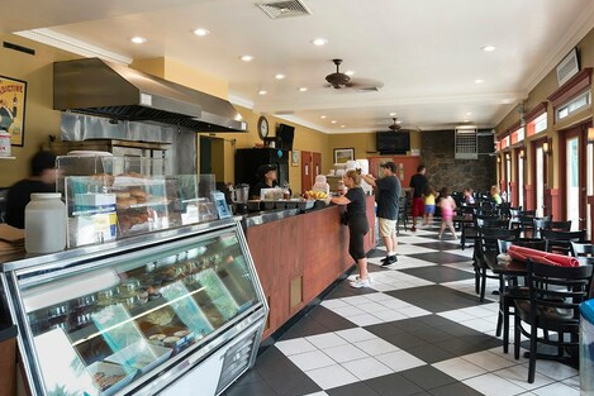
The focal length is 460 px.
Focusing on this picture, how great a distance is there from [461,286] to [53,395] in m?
5.02

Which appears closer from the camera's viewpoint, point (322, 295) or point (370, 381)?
point (370, 381)

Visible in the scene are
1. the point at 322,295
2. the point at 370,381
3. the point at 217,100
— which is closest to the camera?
the point at 370,381

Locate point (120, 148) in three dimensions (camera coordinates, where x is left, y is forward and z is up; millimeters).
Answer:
(2184, 5643, 610)

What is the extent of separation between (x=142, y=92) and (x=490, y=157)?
541 inches

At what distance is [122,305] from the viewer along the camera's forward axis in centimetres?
222

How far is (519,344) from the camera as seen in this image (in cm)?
344

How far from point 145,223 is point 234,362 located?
1.12 m

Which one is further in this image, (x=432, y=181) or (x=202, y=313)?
(x=432, y=181)

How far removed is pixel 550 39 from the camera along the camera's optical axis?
6048 millimetres

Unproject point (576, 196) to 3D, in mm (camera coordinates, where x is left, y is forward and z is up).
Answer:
(-4174, 6836, 15)

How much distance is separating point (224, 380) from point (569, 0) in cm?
489

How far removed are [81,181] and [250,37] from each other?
416 cm

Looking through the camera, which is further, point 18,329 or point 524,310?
point 524,310

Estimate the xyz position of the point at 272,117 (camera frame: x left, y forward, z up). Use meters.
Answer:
(0.61, 11.59, 2.04)

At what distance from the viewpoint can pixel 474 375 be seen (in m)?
3.13

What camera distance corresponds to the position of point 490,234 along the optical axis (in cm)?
523

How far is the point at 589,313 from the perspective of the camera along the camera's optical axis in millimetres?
2009

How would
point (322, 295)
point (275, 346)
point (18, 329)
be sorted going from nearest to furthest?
point (18, 329) < point (275, 346) < point (322, 295)

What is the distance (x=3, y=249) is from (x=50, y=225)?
26 cm

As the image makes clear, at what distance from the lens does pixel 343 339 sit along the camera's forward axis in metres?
3.83

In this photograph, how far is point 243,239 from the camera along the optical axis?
3.22 meters

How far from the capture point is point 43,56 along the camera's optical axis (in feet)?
17.2
